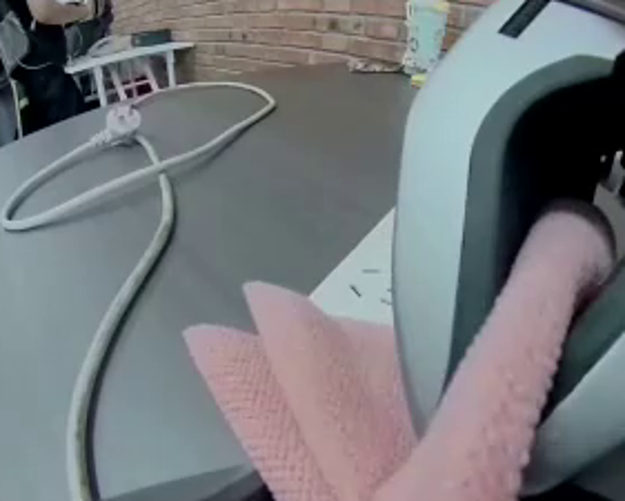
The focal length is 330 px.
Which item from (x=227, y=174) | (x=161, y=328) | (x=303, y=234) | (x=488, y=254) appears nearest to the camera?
(x=488, y=254)

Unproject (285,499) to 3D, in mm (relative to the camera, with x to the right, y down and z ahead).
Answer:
(-8, 51, 60)

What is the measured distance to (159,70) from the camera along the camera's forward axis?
176.9 cm

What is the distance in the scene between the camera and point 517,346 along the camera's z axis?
5.6 cm

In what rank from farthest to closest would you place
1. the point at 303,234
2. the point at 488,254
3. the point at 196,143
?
1. the point at 196,143
2. the point at 303,234
3. the point at 488,254

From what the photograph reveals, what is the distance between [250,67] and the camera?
1.41 meters

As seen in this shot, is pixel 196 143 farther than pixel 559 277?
Yes

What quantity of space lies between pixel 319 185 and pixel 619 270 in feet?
0.74

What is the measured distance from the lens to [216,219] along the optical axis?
0.23 meters

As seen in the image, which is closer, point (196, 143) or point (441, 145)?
point (441, 145)

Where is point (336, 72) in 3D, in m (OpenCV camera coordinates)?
(0.040, -0.389, 0.709)

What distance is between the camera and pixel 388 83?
623 millimetres

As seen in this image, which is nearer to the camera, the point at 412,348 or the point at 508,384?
the point at 508,384

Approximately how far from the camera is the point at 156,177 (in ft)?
0.96

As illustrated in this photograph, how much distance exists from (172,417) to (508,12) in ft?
0.60

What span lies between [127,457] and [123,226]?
16.9 centimetres

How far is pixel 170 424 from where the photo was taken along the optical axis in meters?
0.12

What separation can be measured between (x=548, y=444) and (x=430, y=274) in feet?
0.17

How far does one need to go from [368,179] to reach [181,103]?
38.3cm

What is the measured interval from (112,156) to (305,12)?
1013mm

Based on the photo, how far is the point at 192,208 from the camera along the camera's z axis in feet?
0.82

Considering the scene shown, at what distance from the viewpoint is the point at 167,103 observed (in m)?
0.52

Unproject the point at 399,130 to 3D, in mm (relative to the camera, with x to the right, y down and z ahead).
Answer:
(97, -144, 381)
